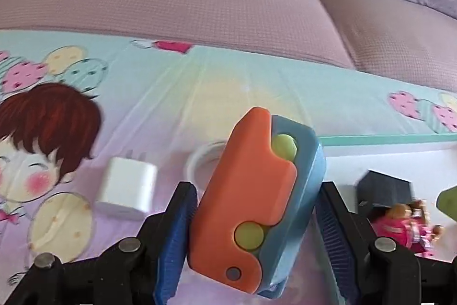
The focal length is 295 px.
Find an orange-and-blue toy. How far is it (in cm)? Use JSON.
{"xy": [258, 204], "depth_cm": 10.3}
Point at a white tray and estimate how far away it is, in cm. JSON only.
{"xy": [433, 158], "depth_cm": 32.1}
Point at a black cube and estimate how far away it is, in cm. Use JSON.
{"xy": [387, 187], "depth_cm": 24.5}
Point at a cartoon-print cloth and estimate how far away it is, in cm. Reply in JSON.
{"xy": [16, 168], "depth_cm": 20.7}
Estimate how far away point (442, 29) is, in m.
0.671
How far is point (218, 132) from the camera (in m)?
0.292
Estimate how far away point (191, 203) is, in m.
0.110
